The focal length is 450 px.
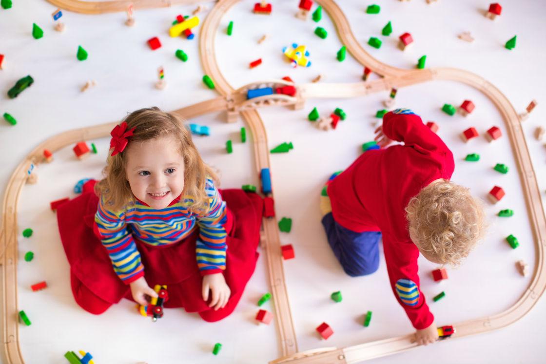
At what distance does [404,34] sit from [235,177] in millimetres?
712

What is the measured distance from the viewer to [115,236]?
3.39 feet

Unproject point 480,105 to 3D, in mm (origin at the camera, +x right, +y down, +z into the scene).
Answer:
(649, -241, 1410)

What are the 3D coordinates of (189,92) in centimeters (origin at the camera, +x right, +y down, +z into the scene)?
(-25, -27, 137)

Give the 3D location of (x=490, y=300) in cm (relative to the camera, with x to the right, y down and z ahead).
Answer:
(58, 32, 121)

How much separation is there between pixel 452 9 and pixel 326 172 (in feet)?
2.46

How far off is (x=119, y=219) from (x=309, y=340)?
0.56m

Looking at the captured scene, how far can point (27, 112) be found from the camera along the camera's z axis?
132cm

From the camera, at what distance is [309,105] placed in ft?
4.51

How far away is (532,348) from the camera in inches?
46.1

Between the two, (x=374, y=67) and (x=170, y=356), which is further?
(x=374, y=67)

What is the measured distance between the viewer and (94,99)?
1340 mm

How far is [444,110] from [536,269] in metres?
0.52

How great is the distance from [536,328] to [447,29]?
0.95 meters

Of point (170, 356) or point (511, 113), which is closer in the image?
point (170, 356)

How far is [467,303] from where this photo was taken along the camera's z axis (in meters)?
1.20

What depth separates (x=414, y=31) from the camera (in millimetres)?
1488

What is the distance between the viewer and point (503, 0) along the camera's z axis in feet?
5.08

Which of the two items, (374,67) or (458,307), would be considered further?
(374,67)

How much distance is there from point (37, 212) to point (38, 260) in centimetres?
13

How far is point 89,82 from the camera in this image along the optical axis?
4.40ft
